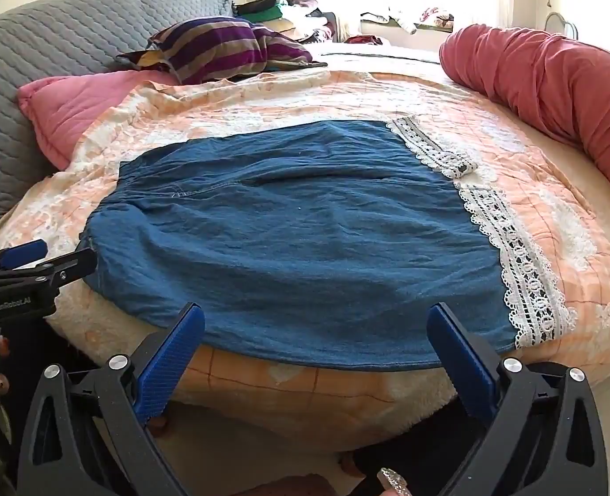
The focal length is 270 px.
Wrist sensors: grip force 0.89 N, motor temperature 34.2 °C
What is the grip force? The grip force is 0.89 N.
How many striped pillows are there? One
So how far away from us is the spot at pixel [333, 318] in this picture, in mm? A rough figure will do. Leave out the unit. 183
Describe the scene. A blue garment with white trim is spread out on a bed with a peach and white patterned cover. Pillows and a rolled-up reddish-pink bundle lie around it, with a grey quilted headboard on the left. Black gripper jaws with blue pads reach in from the edges of the view.
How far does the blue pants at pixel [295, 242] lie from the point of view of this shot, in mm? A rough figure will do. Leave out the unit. 232
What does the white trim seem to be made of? Lace or crochet fabric
